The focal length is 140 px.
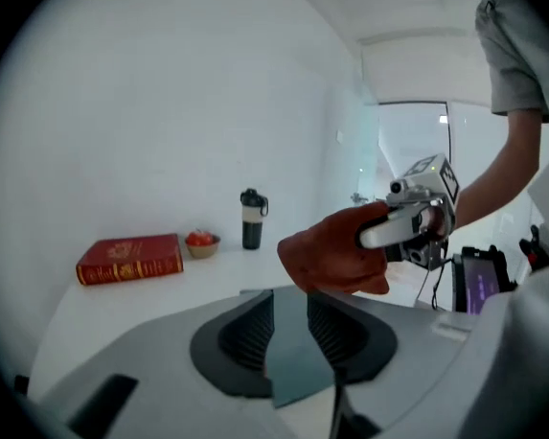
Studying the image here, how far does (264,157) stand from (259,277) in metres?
0.496

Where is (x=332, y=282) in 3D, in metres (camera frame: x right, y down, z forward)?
(0.069, 0.075, 0.156)

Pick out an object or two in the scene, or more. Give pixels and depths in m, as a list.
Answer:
- cover (291,347): 0.175 m
- cloth (332,250): 0.149 m

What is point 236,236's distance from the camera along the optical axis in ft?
2.017

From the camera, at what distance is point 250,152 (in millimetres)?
570

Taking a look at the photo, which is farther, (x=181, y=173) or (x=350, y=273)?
(x=181, y=173)

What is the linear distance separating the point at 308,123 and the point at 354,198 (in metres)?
0.677

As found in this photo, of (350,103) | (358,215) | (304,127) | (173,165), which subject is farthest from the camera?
(350,103)

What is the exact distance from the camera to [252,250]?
0.539m

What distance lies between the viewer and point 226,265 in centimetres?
41.8

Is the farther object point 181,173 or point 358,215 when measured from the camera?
point 181,173

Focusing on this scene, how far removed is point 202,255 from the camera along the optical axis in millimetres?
421

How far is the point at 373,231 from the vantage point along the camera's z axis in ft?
0.427

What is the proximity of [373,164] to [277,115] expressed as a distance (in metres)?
1.547

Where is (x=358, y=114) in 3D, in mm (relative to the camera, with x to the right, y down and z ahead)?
(788, -1016, 1071)

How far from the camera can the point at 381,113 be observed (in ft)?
5.258

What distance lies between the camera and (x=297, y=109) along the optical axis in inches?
25.71

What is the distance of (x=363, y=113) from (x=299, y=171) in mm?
1194
